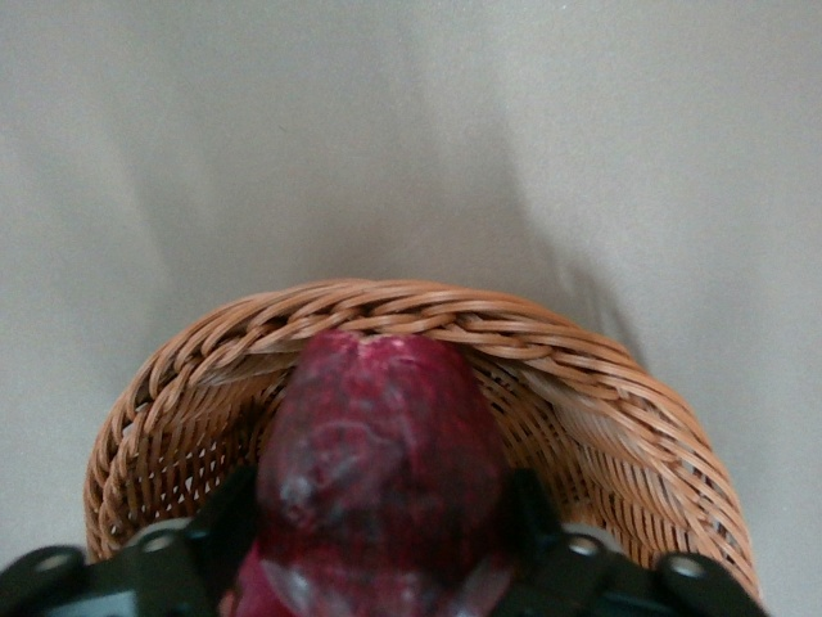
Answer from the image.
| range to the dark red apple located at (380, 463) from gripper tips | 50 mm |
